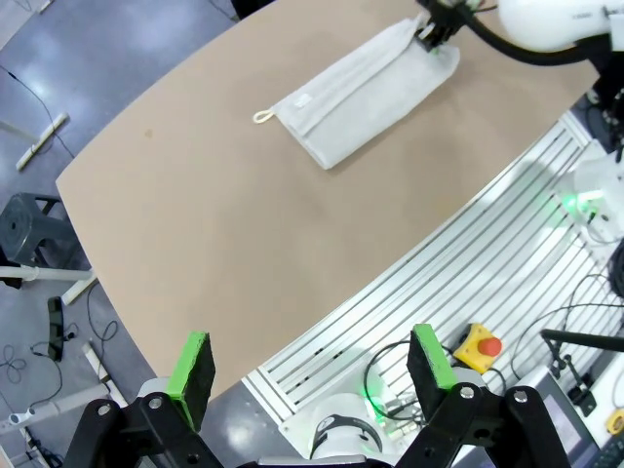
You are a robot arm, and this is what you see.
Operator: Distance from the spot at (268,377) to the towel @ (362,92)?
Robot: Approximately 60.3 centimetres
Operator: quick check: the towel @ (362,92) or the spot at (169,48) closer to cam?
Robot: The towel @ (362,92)
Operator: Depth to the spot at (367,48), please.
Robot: Approximately 60.7 centimetres
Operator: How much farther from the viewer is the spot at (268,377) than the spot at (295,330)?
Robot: Approximately 13.0 centimetres
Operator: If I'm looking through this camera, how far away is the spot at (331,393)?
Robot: Approximately 69.5 centimetres
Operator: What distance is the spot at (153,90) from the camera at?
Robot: Approximately 66.4 centimetres
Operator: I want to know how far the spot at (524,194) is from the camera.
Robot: Approximately 70.8 centimetres
